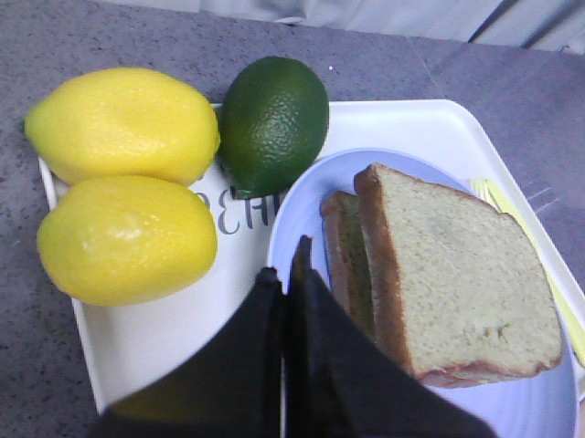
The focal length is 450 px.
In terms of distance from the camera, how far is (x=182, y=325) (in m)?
0.225

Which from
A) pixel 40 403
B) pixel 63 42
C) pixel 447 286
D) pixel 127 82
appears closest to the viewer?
pixel 40 403

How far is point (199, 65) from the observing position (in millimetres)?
320

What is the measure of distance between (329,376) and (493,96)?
1.697 ft

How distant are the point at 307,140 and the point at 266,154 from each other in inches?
0.99

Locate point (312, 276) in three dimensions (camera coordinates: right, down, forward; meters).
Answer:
(0.005, 0.019, 0.111)

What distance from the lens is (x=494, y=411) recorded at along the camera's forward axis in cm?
29.1

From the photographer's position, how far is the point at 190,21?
338mm

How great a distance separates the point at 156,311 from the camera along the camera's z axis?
8.76 inches

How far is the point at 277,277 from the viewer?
11.8 centimetres

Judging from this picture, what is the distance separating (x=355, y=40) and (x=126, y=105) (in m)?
0.289

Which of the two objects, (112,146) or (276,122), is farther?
(276,122)

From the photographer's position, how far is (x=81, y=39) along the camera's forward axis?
0.927ft

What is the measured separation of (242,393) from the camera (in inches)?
2.48

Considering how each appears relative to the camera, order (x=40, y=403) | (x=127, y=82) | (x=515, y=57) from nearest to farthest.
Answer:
1. (x=40, y=403)
2. (x=127, y=82)
3. (x=515, y=57)

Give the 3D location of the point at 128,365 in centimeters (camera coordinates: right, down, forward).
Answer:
(-7.5, 7.6, 20.6)

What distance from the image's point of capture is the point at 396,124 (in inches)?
15.41

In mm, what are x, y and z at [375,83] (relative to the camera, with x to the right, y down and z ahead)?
(76, -106, 414)

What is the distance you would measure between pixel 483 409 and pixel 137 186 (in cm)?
25.6

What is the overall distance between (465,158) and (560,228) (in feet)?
0.417

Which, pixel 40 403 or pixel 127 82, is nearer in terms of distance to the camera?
pixel 40 403

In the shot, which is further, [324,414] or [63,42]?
[63,42]

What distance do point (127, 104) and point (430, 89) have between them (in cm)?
33.7
